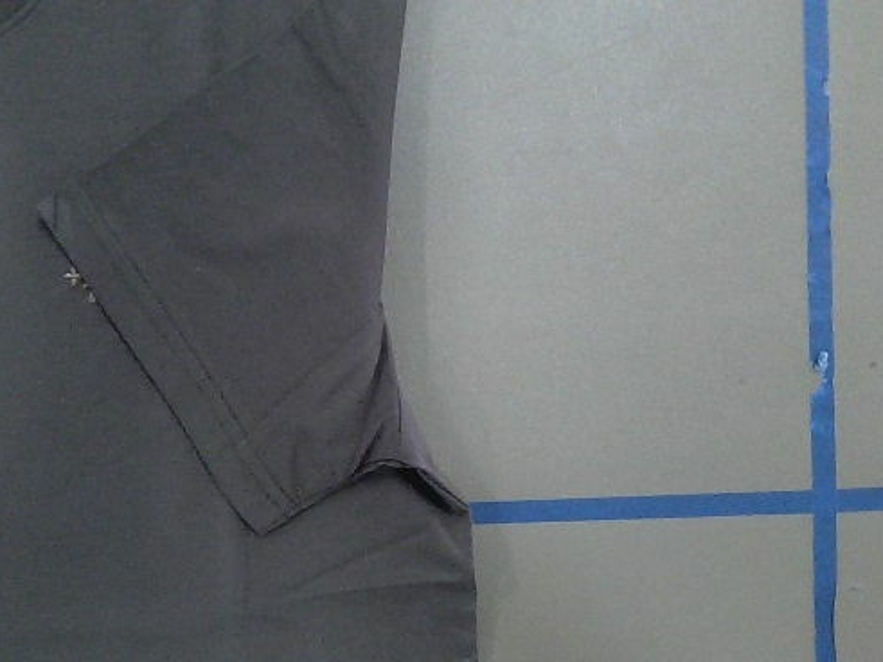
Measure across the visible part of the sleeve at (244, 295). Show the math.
Actual span ≈ 19.8 cm
Endpoints: (217, 75), (274, 528)
Span in pixels = √((274 - 217)² + (528 - 75)²) = 457 px
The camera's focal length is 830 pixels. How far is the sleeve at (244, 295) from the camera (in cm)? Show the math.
Distance = focal length · actual span / span in pixels = 830 · 19.8 / 457 = 36.0 cm
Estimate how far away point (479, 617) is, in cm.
36.3
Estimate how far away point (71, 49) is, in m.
0.363
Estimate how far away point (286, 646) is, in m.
0.366
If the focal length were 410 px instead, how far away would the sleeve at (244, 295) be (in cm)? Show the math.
Distance = focal length · actual span / span in pixels = 410 · 19.8 / 457 = 17.8 cm
